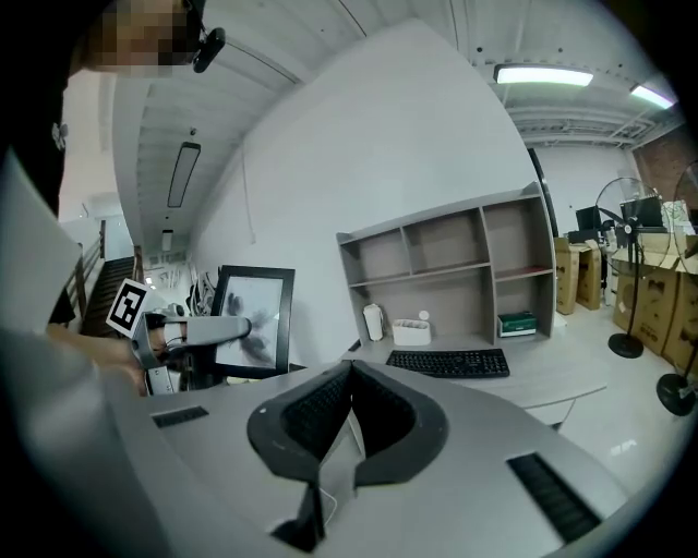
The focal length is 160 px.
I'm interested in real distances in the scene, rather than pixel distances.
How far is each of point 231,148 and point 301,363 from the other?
2.573 metres

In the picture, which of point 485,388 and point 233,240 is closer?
point 485,388

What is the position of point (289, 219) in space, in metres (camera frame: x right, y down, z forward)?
(-0.453, -0.434, 1.126)

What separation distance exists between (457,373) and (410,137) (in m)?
1.040

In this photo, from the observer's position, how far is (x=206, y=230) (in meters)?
2.127

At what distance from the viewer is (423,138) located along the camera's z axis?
2.024ft

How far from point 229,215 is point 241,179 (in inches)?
18.20

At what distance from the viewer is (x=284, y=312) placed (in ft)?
0.706

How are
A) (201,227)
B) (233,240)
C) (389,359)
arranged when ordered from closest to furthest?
1. (389,359)
2. (233,240)
3. (201,227)

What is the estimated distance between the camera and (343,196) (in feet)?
2.914

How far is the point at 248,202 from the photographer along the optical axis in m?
1.374

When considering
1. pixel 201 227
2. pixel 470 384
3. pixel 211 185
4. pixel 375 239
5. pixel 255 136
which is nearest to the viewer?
pixel 470 384

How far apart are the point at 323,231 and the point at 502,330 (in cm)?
107.2

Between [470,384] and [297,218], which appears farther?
[297,218]

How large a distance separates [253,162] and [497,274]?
6.698 ft

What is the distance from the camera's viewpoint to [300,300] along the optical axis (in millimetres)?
1209

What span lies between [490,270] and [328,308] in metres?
0.914

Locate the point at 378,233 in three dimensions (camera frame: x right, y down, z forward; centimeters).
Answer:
(12.1, -19.7, 70.0)

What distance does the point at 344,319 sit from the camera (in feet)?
3.410

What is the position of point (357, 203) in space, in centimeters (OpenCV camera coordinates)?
(3.1, -41.4, 85.5)

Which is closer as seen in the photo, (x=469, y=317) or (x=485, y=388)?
(x=485, y=388)

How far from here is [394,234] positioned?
785 millimetres

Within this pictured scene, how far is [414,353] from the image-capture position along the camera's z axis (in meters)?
0.644
